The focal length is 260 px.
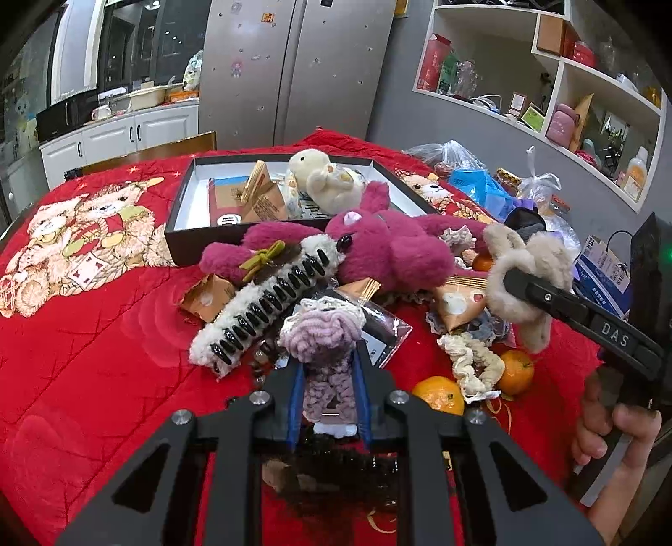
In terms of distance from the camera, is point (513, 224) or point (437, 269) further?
point (513, 224)

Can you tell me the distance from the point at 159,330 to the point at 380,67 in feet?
4.799

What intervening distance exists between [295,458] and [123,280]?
21.7cm

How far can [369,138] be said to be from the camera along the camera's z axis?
131.3 centimetres

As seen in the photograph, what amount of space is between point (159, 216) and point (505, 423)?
16.55 inches

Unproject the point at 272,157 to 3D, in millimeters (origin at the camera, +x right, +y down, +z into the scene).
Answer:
(-90, -196, 369)

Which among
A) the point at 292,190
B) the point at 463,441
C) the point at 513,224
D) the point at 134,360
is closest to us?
the point at 463,441

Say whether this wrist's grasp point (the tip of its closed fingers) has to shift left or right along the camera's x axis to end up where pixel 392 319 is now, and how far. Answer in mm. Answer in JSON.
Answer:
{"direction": "right", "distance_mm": 40}

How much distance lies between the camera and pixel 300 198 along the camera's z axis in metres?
0.297

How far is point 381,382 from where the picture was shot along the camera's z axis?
0.292ft

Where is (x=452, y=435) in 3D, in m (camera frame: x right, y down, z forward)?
(0.038, 0.048, 0.063)

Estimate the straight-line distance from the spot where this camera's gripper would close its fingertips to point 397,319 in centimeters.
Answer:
5.2

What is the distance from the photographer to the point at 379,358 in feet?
0.491

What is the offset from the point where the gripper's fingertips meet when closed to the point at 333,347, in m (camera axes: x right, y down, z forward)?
(0.002, -0.008, -0.028)

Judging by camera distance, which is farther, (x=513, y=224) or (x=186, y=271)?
(x=513, y=224)

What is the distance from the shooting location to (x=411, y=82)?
35.85 inches

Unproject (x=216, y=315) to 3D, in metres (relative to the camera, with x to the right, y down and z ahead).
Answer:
(-0.074, 0.022, 0.157)

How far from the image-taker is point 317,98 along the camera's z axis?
1043 millimetres

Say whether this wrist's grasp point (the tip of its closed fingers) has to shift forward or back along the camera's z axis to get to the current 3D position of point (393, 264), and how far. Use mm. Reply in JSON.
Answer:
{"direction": "forward", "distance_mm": 38}

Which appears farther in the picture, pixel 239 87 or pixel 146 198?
pixel 239 87

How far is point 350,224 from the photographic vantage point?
0.191 meters

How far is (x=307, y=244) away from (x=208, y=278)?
0.071 meters

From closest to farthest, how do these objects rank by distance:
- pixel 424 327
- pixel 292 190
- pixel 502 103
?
pixel 424 327 < pixel 292 190 < pixel 502 103

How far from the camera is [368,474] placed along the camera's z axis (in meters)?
0.098

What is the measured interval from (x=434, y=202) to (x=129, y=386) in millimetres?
482

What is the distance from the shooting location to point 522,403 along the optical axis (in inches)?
6.35

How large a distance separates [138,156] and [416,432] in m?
0.753
